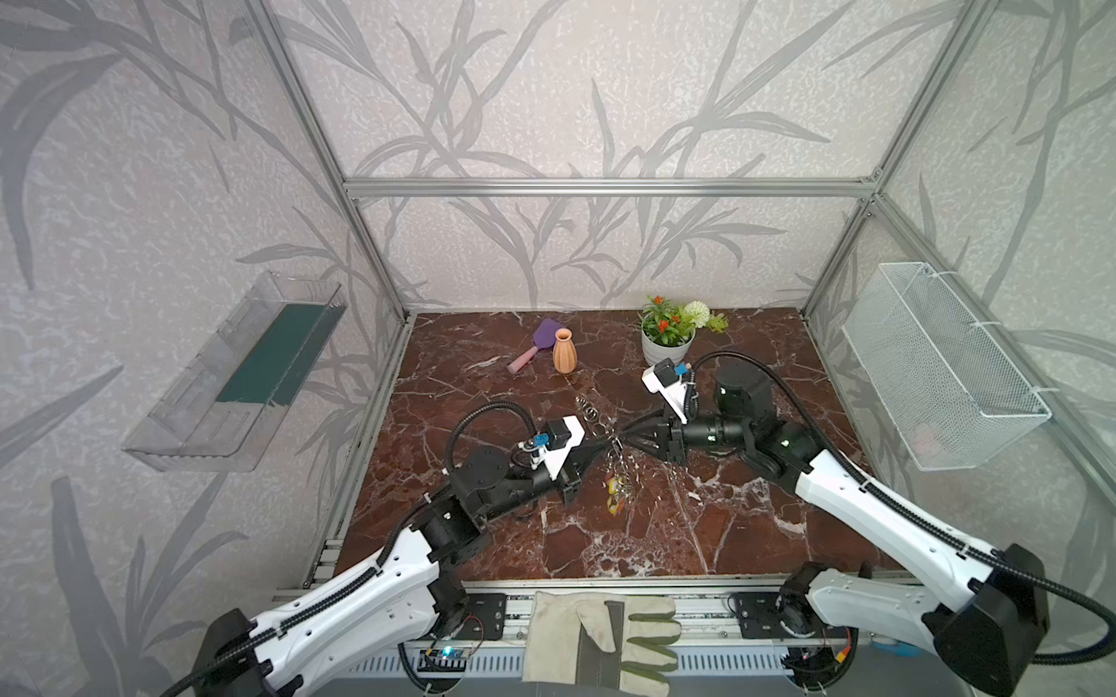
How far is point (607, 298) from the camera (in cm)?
124.4
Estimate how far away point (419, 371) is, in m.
1.102
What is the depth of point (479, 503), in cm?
53.5
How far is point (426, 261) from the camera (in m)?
1.137
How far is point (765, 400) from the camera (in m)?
0.559
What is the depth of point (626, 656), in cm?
70.7
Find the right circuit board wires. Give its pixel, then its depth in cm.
(814, 667), 72.2 cm
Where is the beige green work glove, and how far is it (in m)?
(574, 643), 0.724 m
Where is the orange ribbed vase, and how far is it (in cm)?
(565, 356), 103.4 cm
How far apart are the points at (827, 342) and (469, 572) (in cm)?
107.1
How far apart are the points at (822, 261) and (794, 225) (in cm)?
15.6
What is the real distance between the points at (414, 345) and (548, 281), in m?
0.405
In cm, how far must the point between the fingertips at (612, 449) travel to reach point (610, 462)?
2.8
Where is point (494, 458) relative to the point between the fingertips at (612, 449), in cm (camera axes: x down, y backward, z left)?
-1.6, 11.4, 15.3
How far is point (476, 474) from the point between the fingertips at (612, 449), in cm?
21.4
